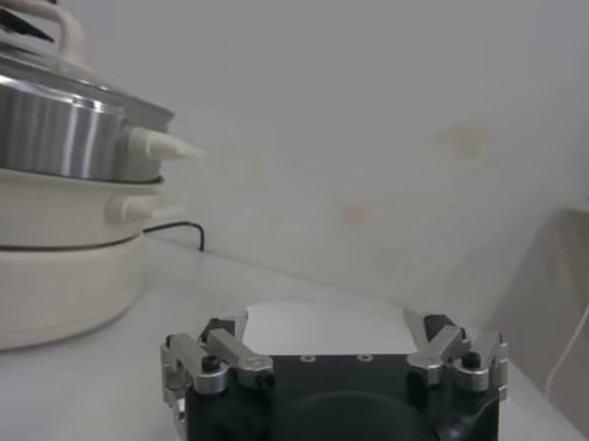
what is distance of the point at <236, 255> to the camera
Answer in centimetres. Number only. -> 73.9
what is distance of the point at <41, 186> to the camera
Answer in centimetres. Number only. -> 29.4
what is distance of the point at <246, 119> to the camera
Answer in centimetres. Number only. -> 70.8
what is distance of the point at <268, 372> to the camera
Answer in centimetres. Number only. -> 14.8
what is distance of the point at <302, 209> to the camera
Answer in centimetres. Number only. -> 72.0
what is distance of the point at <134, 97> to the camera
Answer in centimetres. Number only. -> 35.2
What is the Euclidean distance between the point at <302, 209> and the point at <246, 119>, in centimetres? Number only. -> 18.8
